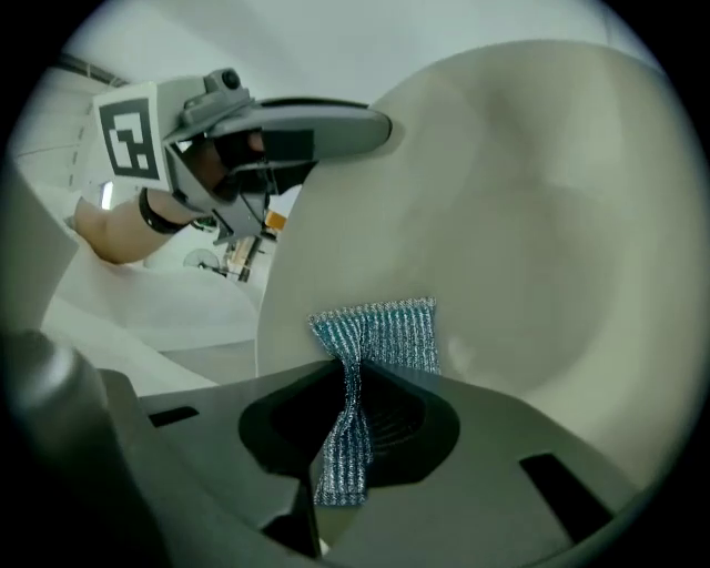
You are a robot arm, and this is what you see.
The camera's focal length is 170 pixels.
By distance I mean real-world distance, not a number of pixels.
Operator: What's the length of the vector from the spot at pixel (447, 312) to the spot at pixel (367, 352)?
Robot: 2.6 in
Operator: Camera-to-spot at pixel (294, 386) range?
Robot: 2.6 in
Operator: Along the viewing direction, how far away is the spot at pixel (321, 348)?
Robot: 4.5 in
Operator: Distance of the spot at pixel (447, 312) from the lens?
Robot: 4.5 in
